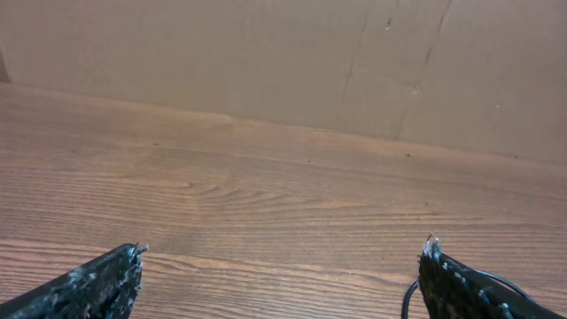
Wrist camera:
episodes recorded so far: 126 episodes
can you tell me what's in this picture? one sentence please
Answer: a bare brown surface with streaky grain runs up to a plain tan panel at the back, with two dark gripper fingers poking in at the bottom corners and a thin black cable by the right one.
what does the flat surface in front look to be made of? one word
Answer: wood
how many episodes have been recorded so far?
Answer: 126 episodes
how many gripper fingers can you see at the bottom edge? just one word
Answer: two
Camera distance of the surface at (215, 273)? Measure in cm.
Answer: The depth is 28.0 centimetres.
